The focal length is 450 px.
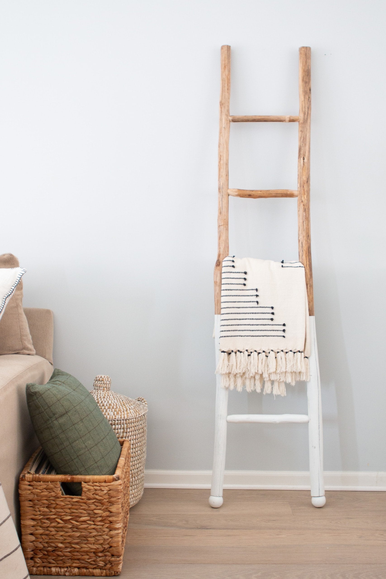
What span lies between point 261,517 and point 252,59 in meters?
1.61

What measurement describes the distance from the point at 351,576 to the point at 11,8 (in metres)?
2.17

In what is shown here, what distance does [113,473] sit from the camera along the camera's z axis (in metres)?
1.20

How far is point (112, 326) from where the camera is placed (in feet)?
5.61

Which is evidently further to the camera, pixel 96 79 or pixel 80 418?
pixel 96 79

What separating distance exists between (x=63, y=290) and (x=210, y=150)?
0.77 metres

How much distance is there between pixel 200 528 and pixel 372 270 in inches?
43.0

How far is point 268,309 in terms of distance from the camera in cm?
154

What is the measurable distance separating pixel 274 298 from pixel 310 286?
0.14 m

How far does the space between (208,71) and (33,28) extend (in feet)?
2.23

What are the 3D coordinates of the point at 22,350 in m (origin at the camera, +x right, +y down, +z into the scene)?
(-0.55, 0.20, 1.45)

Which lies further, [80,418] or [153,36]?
[153,36]

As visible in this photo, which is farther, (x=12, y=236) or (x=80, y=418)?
(x=12, y=236)

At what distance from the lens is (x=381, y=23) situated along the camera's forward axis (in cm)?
165

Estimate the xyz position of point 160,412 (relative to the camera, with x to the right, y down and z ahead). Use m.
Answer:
(-0.13, 0.47, 1.71)

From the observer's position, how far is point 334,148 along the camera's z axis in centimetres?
168

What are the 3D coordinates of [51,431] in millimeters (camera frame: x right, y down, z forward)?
(-356, 360, 1126)

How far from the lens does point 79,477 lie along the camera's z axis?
1.13 meters

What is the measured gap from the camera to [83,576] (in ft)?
3.81

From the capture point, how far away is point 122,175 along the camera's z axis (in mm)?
1684

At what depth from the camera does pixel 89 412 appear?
1.20 metres
